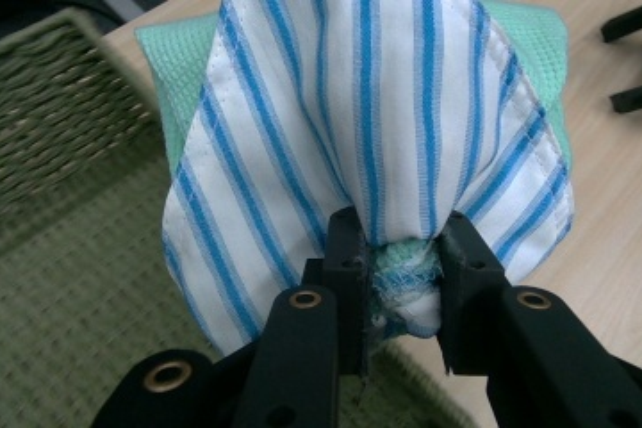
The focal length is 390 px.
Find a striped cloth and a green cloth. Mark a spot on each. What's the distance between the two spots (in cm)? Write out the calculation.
Striped cloth: pixel (371, 111), depth ≈ 8.4 cm
Green cloth: pixel (177, 41), depth ≈ 12.3 cm
Offset across the image ≈ 6.9 cm
Depth offset = 12.3 - 8.4 = 3.9 cm
Straight-line distance = sqrt(offset across the image^2 + depth offset^2) = sqrt(6.9^2 + 3.9^2) = 7.9 cm
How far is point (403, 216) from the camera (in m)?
0.09
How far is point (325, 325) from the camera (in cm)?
6.4
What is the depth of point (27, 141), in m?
0.28
